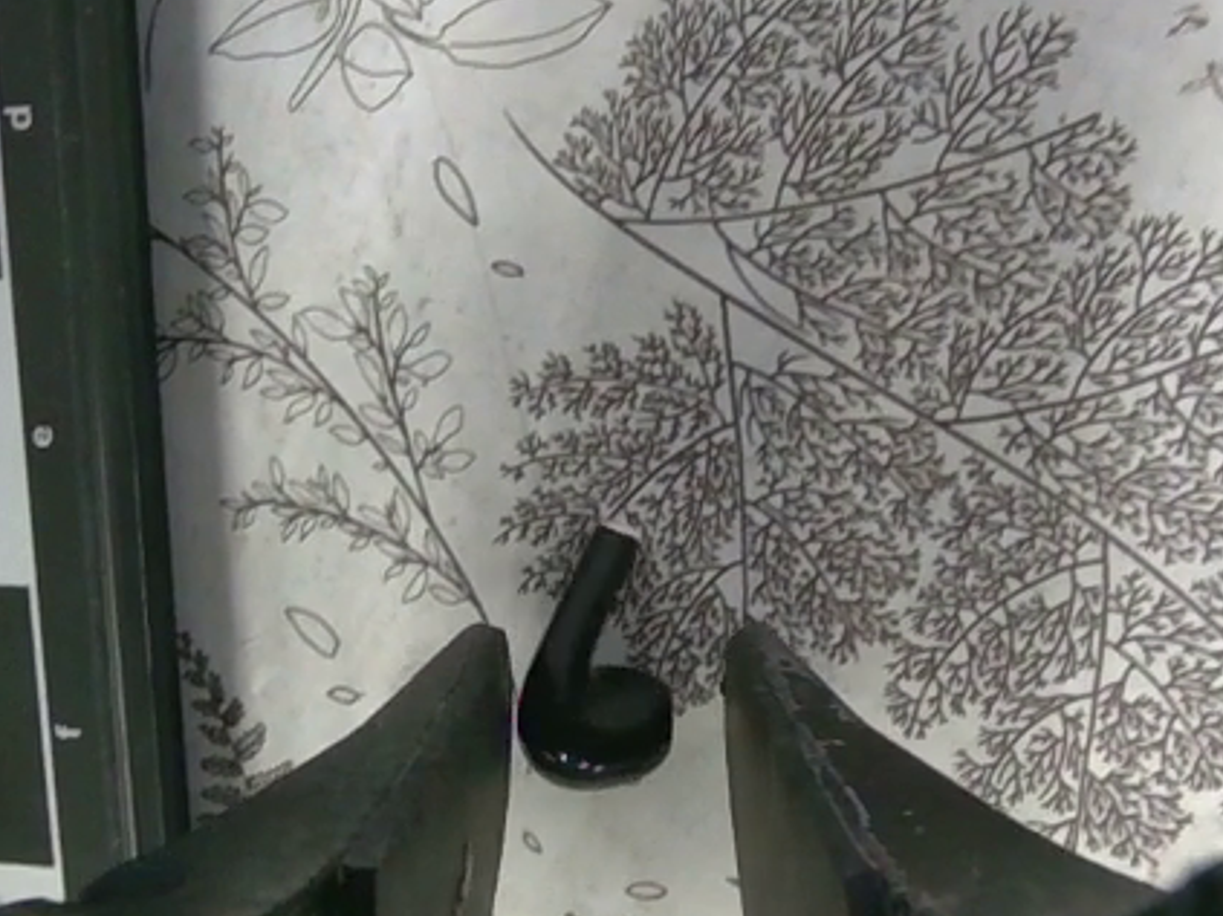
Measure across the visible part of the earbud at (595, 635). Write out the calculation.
Physical size ≈ 3.1 cm
Edge pixels: (595, 533), (595, 787)
Size in the image = 787 − 533 = 254 px
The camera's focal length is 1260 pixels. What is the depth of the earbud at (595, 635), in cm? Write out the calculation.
Depth = focal length × physical size ÷ size in the image = 1260 × 3.1 ÷ 254 = 15.4 cm
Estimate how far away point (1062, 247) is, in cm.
13.9
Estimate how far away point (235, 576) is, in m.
0.17
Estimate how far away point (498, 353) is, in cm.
15.3
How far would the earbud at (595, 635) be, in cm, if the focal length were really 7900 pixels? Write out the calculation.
Depth = focal length × physical size ÷ size in the image = 7900 × 3.1 ÷ 254 = 96.4 cm
